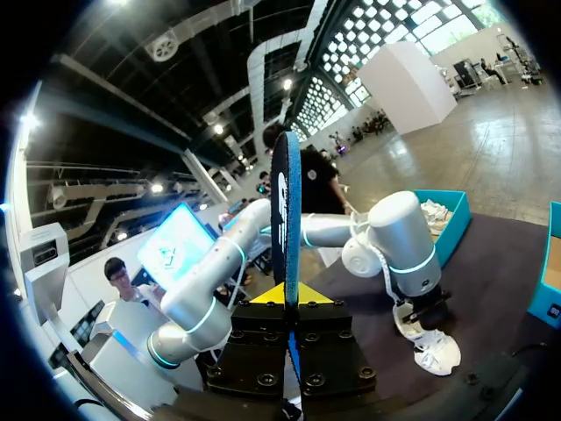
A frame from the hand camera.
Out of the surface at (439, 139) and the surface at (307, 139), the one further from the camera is the surface at (307, 139).
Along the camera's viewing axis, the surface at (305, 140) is 7.6 m out.
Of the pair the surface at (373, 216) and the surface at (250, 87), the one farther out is the surface at (250, 87).
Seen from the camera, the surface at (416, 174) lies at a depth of 2.7 m.
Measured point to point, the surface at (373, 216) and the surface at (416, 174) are 3.3 m apart.
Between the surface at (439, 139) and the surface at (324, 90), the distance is 5.5 m.
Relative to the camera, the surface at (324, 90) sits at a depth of 6.6 m.
